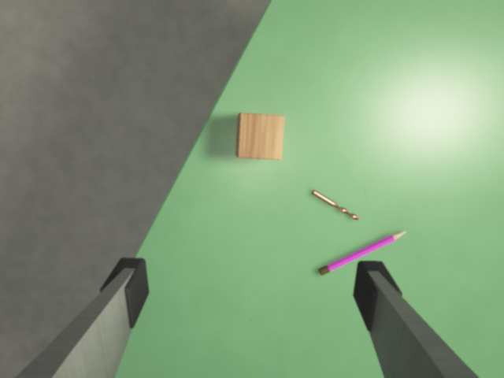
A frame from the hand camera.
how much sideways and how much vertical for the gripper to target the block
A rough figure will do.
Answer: 6 millimeters right, 5 millimeters up.
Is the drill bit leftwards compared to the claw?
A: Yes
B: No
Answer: B: No
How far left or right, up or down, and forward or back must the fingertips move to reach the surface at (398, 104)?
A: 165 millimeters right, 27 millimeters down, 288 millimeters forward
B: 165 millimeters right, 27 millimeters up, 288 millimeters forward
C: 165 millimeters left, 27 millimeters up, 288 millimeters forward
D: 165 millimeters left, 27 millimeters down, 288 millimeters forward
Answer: B: 165 millimeters right, 27 millimeters up, 288 millimeters forward
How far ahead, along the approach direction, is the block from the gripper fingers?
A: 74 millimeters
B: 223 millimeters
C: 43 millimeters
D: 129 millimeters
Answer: B: 223 millimeters
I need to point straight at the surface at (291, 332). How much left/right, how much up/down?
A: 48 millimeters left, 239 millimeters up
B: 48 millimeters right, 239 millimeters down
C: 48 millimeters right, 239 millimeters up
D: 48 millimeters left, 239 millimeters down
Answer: B: 48 millimeters right, 239 millimeters down
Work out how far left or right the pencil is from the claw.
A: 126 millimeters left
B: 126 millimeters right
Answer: B: 126 millimeters right
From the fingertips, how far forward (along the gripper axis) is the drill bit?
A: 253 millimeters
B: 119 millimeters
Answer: A: 253 millimeters
